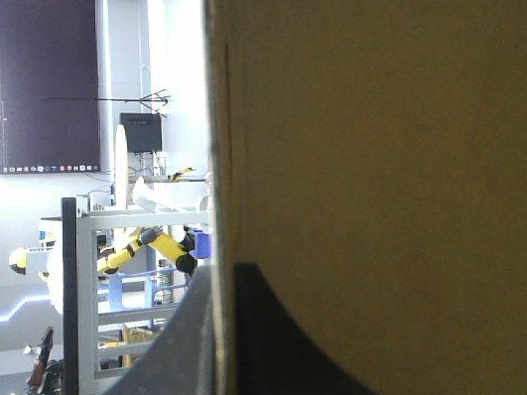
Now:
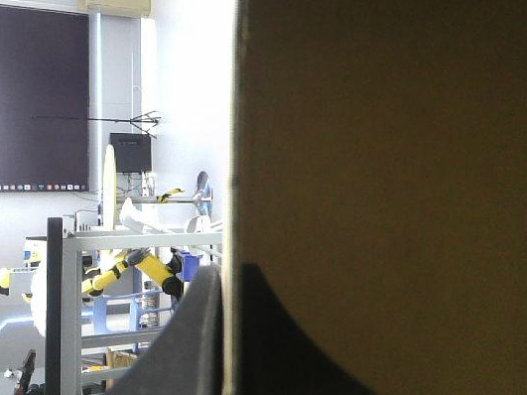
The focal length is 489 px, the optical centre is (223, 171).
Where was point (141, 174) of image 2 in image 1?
[152, 153]
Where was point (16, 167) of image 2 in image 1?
[29, 148]
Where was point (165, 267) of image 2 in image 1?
[178, 245]
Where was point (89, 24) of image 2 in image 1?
[96, 3]
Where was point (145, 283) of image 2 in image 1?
[159, 261]
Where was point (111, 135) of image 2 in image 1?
[121, 115]
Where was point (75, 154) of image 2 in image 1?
[86, 135]
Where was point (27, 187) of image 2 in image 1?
[40, 168]
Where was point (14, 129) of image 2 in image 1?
[25, 111]
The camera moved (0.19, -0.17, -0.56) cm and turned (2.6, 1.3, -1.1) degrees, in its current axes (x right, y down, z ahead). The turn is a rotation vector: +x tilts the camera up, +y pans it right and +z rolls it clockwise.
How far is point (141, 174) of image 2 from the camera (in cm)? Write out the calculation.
In image 1: (152, 153)
Lens distortion: small
Without the rotation = (152, 153) rotated by (-2.6, -1.3, 1.1) degrees = (141, 174)
Disparity in x = 141 − 141 = 0 px, too small to triangulate
Depth by eye ≈ 578.4 cm
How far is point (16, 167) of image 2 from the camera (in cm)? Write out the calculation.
In image 1: (29, 148)
Lens distortion: small
Without the rotation = (29, 148) rotated by (-2.6, -1.3, 1.1) degrees = (17, 166)
Disparity in x = 17 − 16 = 1 px, too small to triangulate
Depth by eye ≈ 540.6 cm
